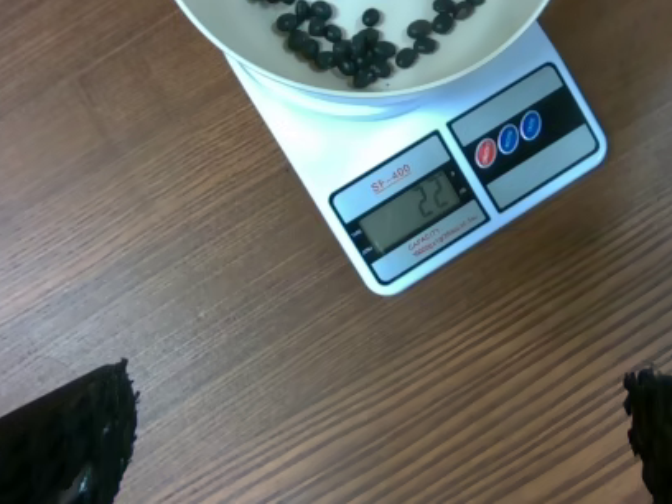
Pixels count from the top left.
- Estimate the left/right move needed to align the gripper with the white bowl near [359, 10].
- left: 1.7 cm
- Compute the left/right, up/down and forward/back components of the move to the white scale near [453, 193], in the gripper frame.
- right: 3.1 cm / down: 4.5 cm / forward: 18.6 cm
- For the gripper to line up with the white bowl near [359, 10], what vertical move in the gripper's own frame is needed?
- up: 4.4 cm
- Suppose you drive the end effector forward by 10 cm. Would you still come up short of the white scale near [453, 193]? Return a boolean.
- true
